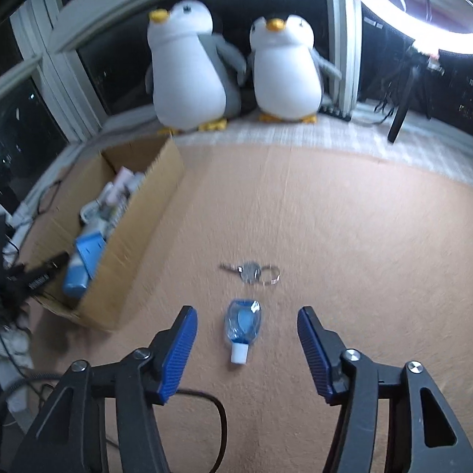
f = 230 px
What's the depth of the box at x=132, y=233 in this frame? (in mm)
Approximately 217 millimetres.
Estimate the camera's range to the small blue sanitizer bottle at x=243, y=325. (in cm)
The camera is 18.2 centimetres from the small blue sanitizer bottle at x=243, y=325.
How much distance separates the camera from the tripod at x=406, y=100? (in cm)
It's about 23.8 centimetres away.
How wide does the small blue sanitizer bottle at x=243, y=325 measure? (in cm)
Probably around 2.8 centimetres.
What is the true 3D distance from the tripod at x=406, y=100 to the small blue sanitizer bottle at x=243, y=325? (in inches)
Just about 16.6 inches.
